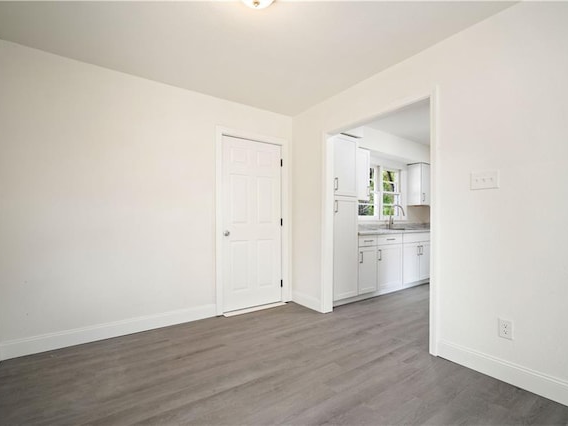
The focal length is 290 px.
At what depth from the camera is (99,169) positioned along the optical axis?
8.88 ft

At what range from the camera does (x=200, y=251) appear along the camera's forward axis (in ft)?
10.6

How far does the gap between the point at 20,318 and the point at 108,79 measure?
2.20 metres

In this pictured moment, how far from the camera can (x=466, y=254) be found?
6.92 ft

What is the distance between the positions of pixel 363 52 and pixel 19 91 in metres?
2.86

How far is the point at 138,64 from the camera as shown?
266 cm

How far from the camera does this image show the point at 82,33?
7.33 feet

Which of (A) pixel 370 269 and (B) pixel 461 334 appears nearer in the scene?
(B) pixel 461 334

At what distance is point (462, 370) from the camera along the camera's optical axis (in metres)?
2.05

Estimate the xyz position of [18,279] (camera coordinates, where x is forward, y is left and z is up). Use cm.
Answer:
(238, 215, -54)

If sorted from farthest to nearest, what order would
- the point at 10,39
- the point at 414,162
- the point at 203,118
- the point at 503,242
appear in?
the point at 414,162 → the point at 203,118 → the point at 10,39 → the point at 503,242

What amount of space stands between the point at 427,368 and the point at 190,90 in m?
3.44

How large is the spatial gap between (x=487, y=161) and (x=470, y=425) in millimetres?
1641

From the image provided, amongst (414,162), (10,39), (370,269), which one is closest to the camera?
(10,39)

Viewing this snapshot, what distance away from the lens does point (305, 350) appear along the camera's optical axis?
2424 millimetres

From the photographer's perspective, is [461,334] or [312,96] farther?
[312,96]

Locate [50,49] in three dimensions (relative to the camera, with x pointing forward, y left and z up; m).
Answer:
(2.45, 1.95, 1.37)

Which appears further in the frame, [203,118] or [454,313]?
[203,118]

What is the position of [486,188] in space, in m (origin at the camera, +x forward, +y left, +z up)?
(2.00, -1.44, 0.17)

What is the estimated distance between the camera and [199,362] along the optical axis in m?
2.25

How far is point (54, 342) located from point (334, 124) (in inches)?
134

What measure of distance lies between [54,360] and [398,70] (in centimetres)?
376

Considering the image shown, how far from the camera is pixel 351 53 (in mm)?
2433
